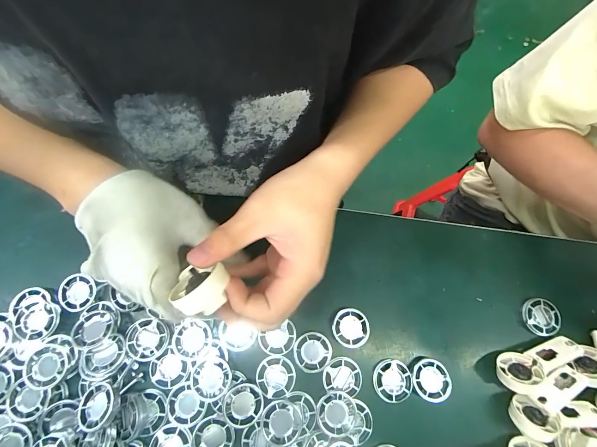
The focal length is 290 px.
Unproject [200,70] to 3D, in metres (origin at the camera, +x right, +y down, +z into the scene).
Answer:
(-0.065, -0.101, 0.195)

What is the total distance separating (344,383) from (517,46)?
199.7cm

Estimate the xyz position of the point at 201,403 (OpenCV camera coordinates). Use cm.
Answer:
(-9.4, 17.4, 28.4)

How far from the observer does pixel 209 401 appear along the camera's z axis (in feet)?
0.929

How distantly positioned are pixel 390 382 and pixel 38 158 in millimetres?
388

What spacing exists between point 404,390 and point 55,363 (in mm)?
336

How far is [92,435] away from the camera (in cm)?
26.7

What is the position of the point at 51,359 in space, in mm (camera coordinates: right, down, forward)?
(-229, 126, 273)

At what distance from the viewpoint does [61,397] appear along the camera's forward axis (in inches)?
10.99

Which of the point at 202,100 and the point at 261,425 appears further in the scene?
the point at 261,425

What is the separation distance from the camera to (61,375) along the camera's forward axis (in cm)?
27.5

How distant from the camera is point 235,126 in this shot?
247mm

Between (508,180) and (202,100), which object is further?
(508,180)

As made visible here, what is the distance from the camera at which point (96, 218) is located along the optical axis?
0.695ft

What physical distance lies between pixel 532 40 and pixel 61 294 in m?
2.118

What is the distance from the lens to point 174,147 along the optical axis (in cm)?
26.4

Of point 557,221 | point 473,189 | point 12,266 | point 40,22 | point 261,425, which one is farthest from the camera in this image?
point 473,189

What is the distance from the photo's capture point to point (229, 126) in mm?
247

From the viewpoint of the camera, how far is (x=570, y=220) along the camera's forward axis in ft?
1.453

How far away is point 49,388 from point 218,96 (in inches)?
12.13

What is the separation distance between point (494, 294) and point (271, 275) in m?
0.269

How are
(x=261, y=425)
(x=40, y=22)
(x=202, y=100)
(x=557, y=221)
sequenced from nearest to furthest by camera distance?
(x=40, y=22), (x=202, y=100), (x=261, y=425), (x=557, y=221)
